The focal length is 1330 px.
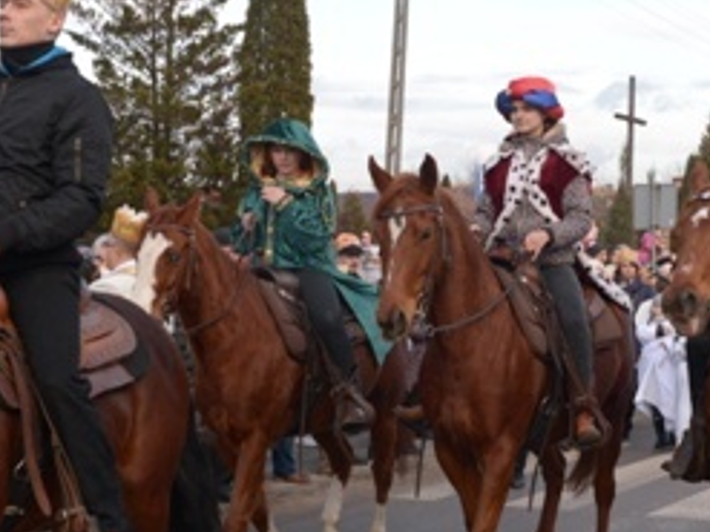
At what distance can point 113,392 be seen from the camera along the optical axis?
5.55 metres

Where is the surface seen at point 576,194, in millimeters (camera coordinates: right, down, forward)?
(1293, -419, 7755)

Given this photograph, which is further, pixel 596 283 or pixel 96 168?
pixel 596 283

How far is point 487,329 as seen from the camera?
7.01 meters

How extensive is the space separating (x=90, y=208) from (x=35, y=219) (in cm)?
25

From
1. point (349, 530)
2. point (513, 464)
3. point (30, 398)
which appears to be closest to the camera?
point (30, 398)

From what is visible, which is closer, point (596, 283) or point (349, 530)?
point (596, 283)

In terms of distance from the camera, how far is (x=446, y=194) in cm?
710

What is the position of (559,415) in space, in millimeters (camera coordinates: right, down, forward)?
(1170, 858, 7579)

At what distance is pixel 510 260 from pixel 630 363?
167 cm

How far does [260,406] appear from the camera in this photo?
791 centimetres

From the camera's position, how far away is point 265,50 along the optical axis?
5510 cm

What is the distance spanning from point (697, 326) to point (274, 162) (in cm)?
399

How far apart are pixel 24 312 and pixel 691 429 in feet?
12.7

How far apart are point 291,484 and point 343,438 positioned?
295 cm

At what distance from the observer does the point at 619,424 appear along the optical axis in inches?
346

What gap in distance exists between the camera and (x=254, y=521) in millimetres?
8184

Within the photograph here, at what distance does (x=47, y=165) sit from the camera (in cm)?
489

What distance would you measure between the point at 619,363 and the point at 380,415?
166cm

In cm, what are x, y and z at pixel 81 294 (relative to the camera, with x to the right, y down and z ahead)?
(-109, 12, 530)

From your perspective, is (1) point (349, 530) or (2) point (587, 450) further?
(1) point (349, 530)

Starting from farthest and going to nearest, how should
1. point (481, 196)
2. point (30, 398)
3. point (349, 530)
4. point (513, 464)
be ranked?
1. point (349, 530)
2. point (481, 196)
3. point (513, 464)
4. point (30, 398)

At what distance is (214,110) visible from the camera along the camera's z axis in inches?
1736
